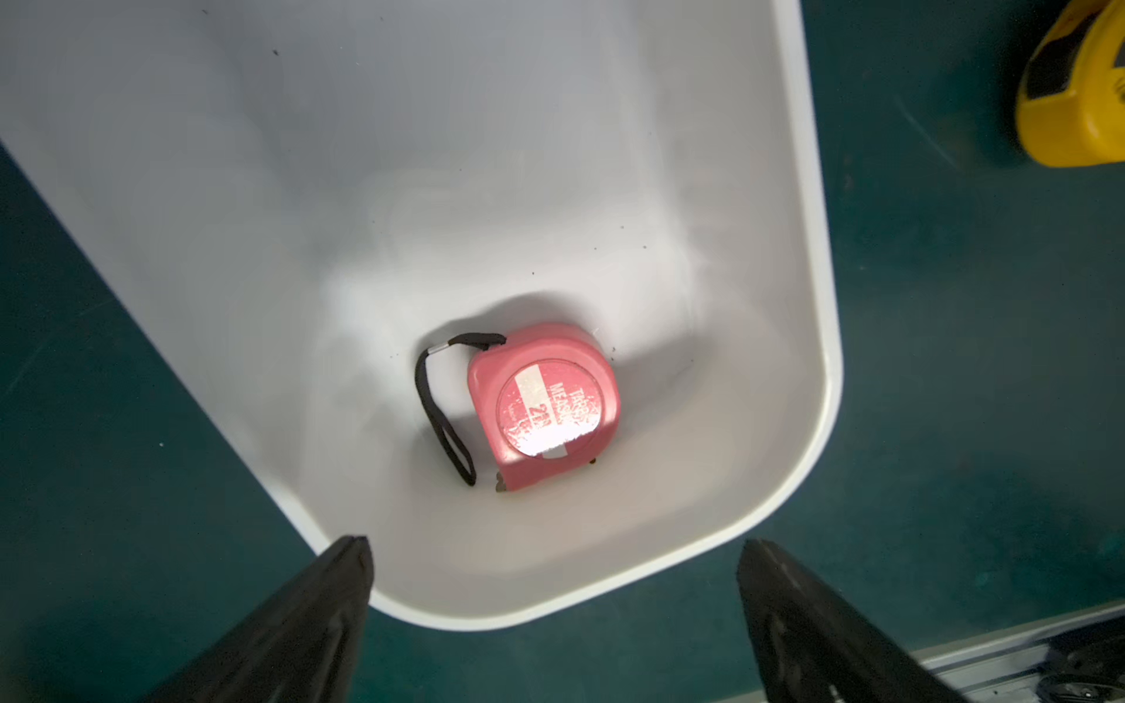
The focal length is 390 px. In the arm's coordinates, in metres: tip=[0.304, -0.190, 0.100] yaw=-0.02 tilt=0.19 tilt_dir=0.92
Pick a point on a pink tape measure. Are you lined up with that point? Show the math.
Pink tape measure: at (541, 374)
Going straight down, the gripper lands at: (538, 422)
Offset right in the picture ~ 0.002 m
Offset up in the picture ~ 0.020 m
Picture right, in the arm's axes = (cos(yaw), sin(yaw)) = (cos(-0.02), sin(-0.02)) = (1.000, -0.020)
Picture up, in the arm's axes = (-sin(yaw), cos(yaw)) = (0.020, 1.000)
Move = offset right * picture right + offset up * picture up = 0.002 * (1.000, -0.020) + 0.020 * (0.020, 1.000) = (0.002, 0.020) m
New position = tip + move = (0.304, -0.190) + (0.002, 0.020) = (0.306, -0.170) m
Distance to move = sqrt(0.002**2 + 0.020**2) = 0.02010 m
Lined up (within 0.02 m)? 0.02010 >= 0.02, so no
